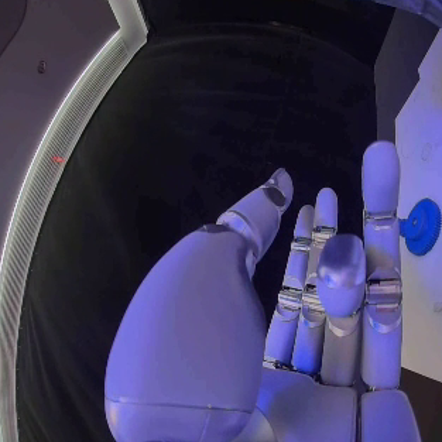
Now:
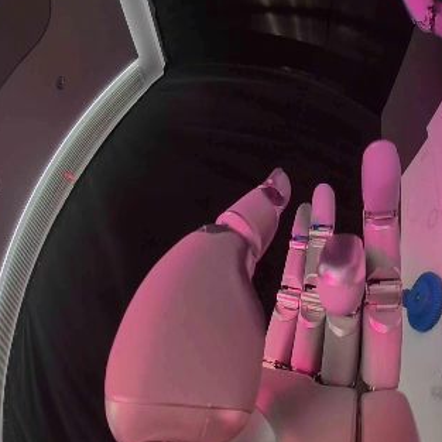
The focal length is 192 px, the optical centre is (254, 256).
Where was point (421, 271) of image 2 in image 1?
[417, 200]
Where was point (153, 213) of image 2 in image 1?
[148, 179]
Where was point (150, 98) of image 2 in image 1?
[135, 67]
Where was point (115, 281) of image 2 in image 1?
[115, 253]
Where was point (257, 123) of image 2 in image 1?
[248, 79]
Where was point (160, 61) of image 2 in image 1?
[142, 29]
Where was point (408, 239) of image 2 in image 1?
[403, 174]
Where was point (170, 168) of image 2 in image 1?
[162, 133]
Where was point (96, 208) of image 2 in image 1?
[89, 185]
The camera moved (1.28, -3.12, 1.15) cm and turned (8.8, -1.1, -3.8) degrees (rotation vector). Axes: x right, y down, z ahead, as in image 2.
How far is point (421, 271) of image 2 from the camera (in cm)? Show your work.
Same point in image 1: (417, 200)
Lens distortion: too large to triangulate
Estimated depth ≈ 20.3 cm
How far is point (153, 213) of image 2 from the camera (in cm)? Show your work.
Same point in image 1: (148, 179)
Lens distortion: too large to triangulate
Estimated depth ≈ 80.3 cm
